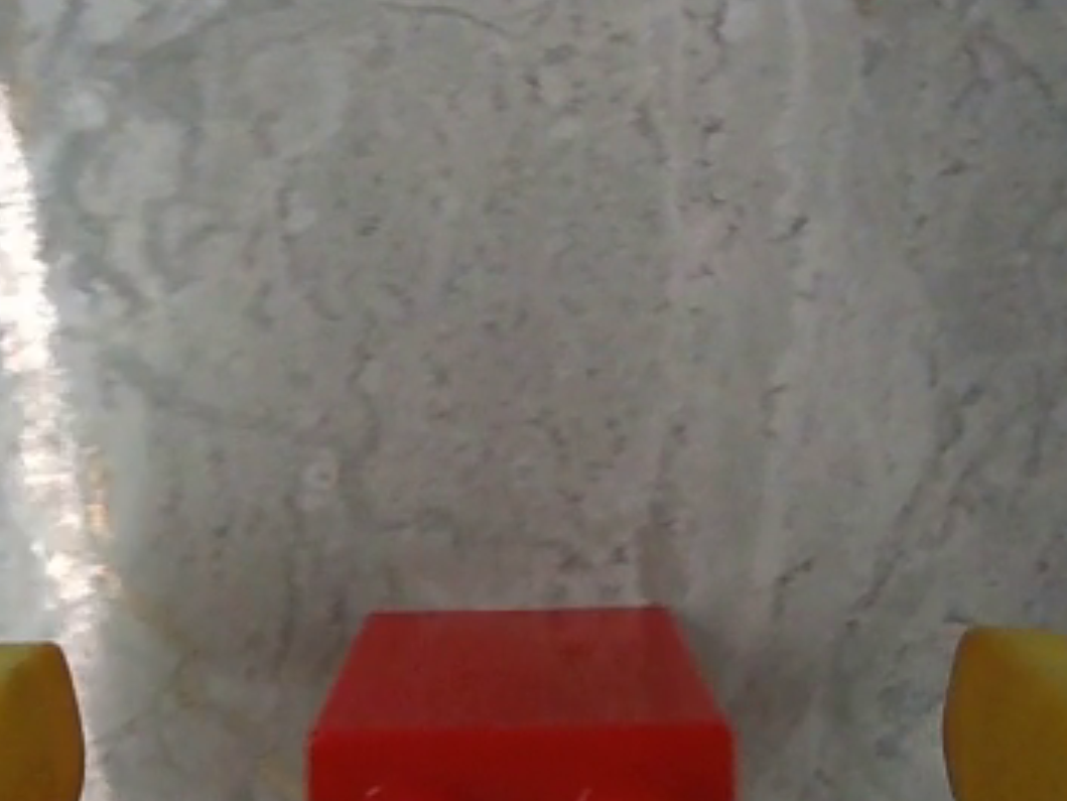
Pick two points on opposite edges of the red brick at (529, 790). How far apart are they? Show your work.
Actual size ≈ 3.1 cm
Edges: (306, 790), (732, 790)
Size in pixels = 732 - 306 = 426 px
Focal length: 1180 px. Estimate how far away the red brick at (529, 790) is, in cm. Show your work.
Distance from the camera = focal length · actual size / size in pixels = 1180 · 3.1 / 426 = 8.6 cm
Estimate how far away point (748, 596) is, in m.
0.124
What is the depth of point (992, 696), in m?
0.086
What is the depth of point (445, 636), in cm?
11.4
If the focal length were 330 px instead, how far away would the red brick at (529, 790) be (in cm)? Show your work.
Distance from the camera = focal length · actual size / size in pixels = 330 · 3.1 / 426 = 2.4 cm
